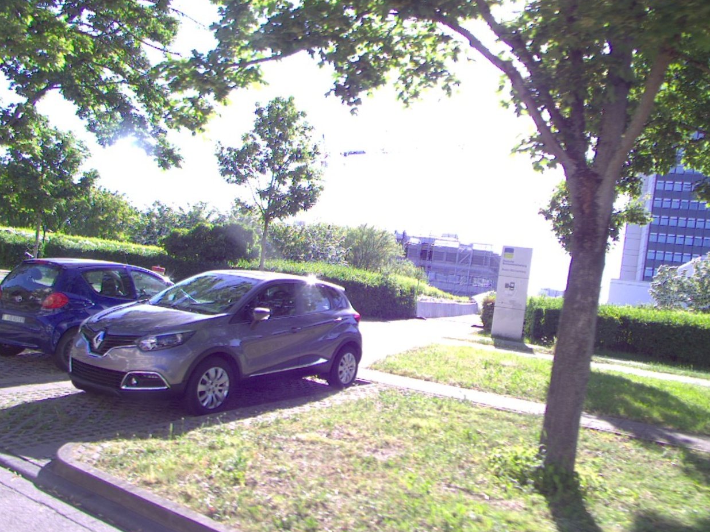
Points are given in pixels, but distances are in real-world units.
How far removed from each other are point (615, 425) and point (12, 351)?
331 inches

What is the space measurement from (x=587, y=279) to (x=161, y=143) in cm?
998

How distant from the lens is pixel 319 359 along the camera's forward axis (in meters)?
7.69

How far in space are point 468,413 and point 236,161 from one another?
1378 cm

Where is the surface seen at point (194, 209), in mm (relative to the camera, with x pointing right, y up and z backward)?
(-12908, 4324, -46796)

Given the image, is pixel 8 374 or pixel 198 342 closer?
pixel 198 342

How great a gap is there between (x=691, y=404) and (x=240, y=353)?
788 cm

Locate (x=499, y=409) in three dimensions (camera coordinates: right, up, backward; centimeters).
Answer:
(191, -183, -733)

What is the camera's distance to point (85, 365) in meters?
5.96

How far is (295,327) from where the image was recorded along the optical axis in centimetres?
720

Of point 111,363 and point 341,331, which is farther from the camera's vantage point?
point 341,331

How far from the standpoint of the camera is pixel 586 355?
4780 millimetres

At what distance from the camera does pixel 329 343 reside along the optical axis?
7.84 metres

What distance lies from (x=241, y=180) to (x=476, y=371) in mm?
11095

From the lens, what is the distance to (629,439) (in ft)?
21.1

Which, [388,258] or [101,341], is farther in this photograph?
[388,258]

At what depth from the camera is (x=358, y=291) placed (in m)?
21.9

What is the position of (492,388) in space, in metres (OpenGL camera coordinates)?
(2.20, -1.89, -8.90)

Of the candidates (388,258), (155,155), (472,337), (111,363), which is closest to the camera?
(111,363)

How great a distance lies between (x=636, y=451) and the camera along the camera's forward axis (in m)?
5.96

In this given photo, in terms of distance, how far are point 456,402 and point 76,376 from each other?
463cm

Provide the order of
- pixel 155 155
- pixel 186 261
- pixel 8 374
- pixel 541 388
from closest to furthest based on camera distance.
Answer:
pixel 8 374 → pixel 541 388 → pixel 155 155 → pixel 186 261

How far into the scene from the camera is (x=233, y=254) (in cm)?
2542
